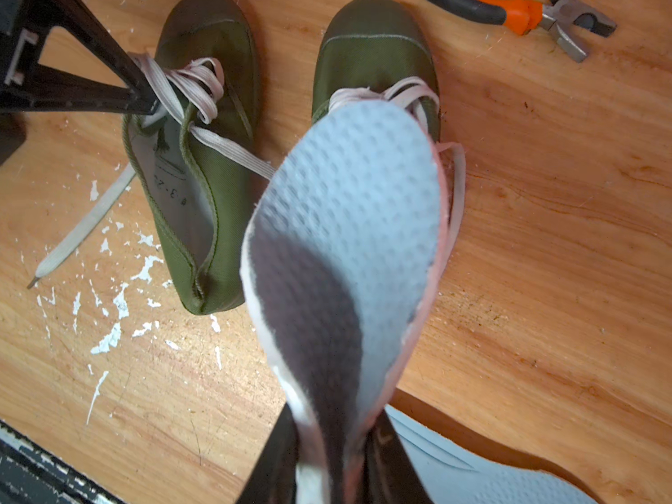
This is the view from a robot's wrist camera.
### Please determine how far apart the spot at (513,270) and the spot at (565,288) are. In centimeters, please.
It's about 4.1 cm.

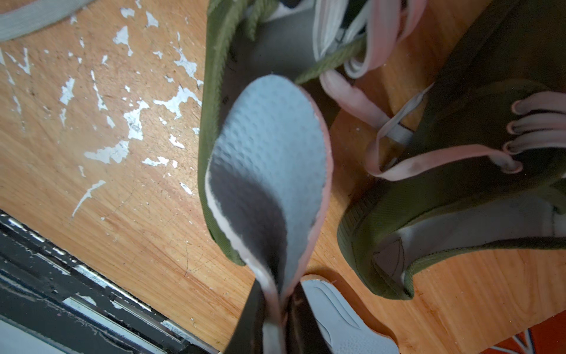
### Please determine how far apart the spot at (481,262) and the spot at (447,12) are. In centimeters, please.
It's about 26.5 cm.

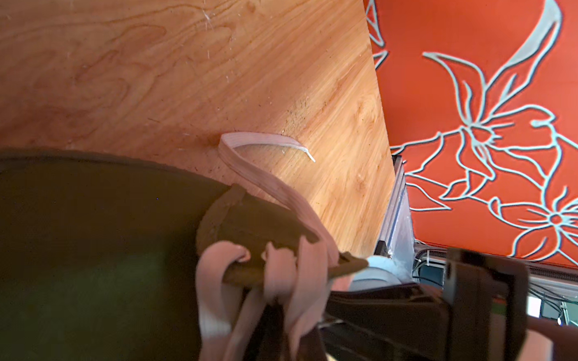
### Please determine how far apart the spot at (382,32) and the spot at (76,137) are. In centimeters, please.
It's about 51.7 cm.

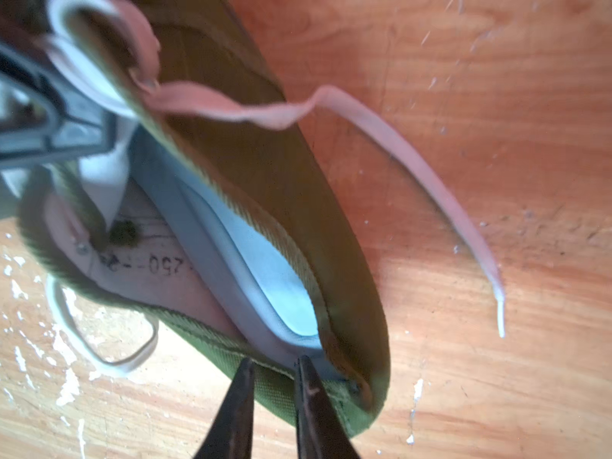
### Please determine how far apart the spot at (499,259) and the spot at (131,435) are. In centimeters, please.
It's about 27.7 cm.

